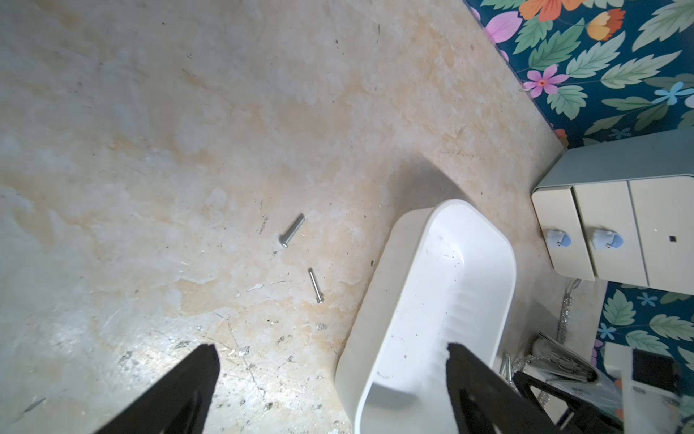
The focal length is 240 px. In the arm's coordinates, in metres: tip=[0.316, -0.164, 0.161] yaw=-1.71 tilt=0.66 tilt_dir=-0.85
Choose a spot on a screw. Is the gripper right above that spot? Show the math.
Screw: at (287, 235)
Where the gripper would land: (267, 277)
Offset right in the picture ≈ 0.018 m
Offset up in the picture ≈ 0.037 m
Picture right, in the arm's axes = (cos(yaw), sin(yaw)) = (cos(-1.71), sin(-1.71)) = (-0.139, -0.990)
Picture up, in the arm's axes = (-sin(yaw), cos(yaw)) = (0.990, -0.139)
Move = offset right * picture right + offset up * picture up = 0.018 * (-0.139, -0.990) + 0.037 * (0.990, -0.139) = (0.034, -0.023) m
Goal = tip + move = (0.316, -0.164) + (0.034, -0.023) = (0.350, -0.187) m
Distance to move = sqrt(0.034^2 + (-0.023)^2) = 0.041 m
Lined up (within 0.02 m)? 0.041 >= 0.02, so no
